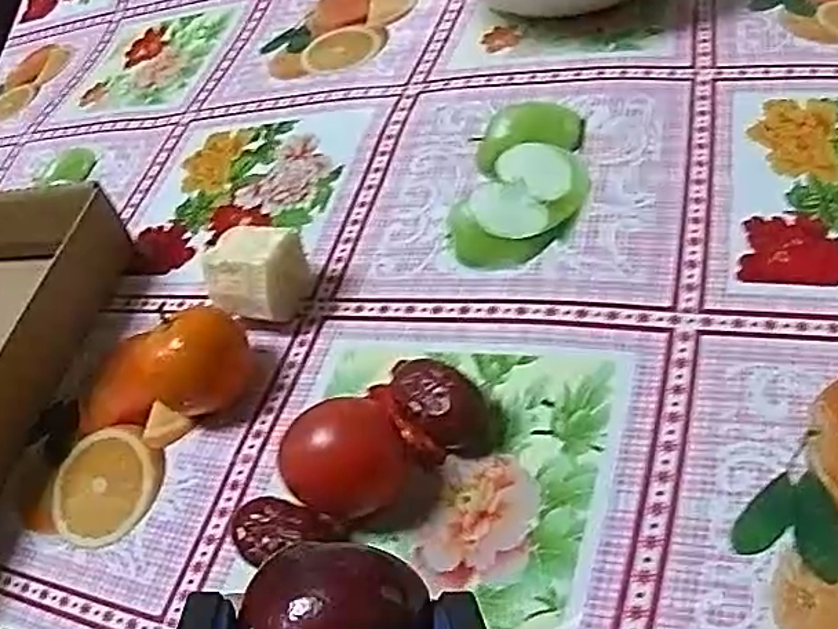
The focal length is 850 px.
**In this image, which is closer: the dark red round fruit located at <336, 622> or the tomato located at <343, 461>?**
I'd say the dark red round fruit.

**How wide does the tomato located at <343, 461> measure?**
Maybe 3 cm.

